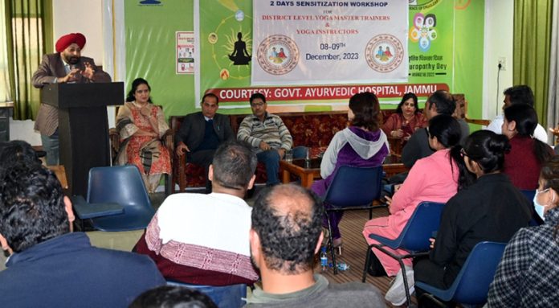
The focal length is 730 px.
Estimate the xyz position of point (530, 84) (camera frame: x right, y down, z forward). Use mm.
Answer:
(2979, -820, 8617)

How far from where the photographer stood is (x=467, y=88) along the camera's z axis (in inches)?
355

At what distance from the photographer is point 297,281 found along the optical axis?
1.76m

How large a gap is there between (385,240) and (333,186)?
0.97m

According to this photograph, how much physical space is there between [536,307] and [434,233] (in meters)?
1.25

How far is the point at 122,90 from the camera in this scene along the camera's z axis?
5.54 meters

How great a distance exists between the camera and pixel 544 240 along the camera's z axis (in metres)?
2.62

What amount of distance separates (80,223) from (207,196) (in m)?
2.55

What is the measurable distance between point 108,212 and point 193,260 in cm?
171

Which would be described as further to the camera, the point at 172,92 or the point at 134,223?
the point at 172,92

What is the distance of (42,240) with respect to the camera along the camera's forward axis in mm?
2104

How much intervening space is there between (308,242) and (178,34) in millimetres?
6374

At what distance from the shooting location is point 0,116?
8.31 meters

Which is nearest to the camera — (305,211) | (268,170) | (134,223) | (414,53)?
(305,211)

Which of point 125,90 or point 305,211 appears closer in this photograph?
point 305,211

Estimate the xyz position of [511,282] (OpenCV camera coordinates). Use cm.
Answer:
(87, 48, 271)

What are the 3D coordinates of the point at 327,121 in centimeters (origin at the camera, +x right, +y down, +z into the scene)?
(55, -37, 834)

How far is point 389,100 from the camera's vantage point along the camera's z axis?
8.70 m

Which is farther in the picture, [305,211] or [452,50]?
[452,50]

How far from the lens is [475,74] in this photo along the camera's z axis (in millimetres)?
9031

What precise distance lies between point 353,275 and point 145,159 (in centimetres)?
292

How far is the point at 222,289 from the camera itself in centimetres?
268

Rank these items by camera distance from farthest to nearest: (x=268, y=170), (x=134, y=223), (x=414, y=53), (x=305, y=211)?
1. (x=414, y=53)
2. (x=268, y=170)
3. (x=134, y=223)
4. (x=305, y=211)
